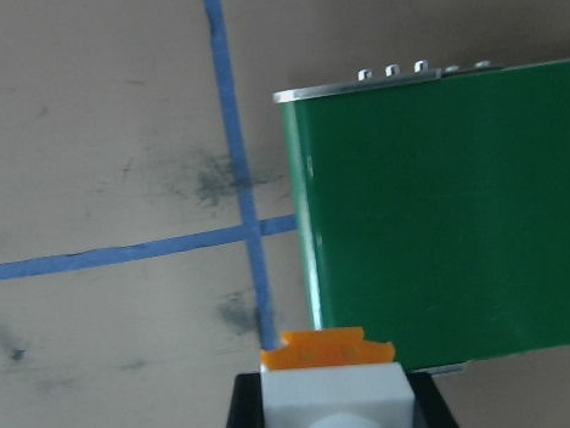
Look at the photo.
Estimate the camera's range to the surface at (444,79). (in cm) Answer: 27.7 centimeters
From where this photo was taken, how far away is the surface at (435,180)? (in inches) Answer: 11.3 inches
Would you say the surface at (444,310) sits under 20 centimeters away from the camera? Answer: no
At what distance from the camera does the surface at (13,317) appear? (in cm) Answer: 36.7 centimeters
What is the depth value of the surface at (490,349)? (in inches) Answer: 11.9 inches
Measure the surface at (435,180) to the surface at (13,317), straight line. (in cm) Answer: 27.8 centimeters
